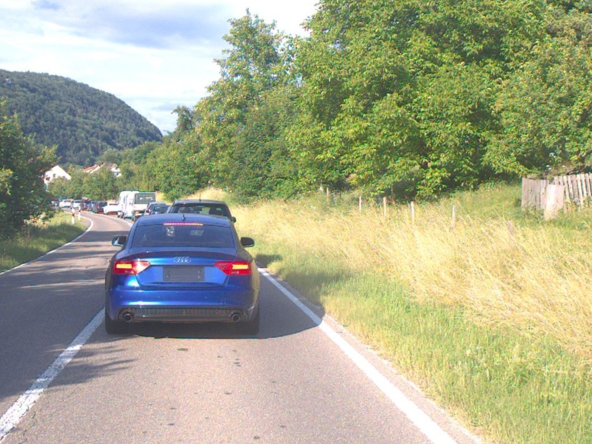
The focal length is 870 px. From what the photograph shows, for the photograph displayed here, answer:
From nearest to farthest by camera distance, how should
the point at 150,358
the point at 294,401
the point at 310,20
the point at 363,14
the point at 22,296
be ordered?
1. the point at 294,401
2. the point at 150,358
3. the point at 22,296
4. the point at 363,14
5. the point at 310,20

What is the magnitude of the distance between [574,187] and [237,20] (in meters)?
45.8

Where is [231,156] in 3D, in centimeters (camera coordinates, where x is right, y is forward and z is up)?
(-475, 6370, 456)

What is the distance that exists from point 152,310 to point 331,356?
6.45ft

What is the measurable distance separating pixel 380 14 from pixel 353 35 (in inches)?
47.8

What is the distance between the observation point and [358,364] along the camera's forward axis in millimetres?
8576

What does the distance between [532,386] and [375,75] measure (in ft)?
75.7

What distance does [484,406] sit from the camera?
21.5 feet

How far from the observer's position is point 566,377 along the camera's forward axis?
6.83 meters

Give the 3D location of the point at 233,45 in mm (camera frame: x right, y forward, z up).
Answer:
(-4683, 65175, 12608)

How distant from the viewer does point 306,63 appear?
31955 millimetres

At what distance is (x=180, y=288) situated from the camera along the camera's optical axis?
30.7 feet

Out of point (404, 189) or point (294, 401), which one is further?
point (404, 189)

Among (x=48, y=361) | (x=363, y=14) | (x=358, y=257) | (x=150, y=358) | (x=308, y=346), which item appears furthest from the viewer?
(x=363, y=14)

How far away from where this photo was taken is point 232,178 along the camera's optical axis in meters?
66.7

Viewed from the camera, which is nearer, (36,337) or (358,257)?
(36,337)

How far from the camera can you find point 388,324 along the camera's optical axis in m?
10.4

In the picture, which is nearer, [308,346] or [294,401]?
[294,401]

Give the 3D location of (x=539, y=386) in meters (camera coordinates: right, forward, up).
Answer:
(1.87, 6.93, -1.21)

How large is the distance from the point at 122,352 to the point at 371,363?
253 cm

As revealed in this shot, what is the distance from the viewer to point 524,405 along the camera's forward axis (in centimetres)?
656

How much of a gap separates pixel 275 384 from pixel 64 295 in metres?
7.79

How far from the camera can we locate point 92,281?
56.8 ft
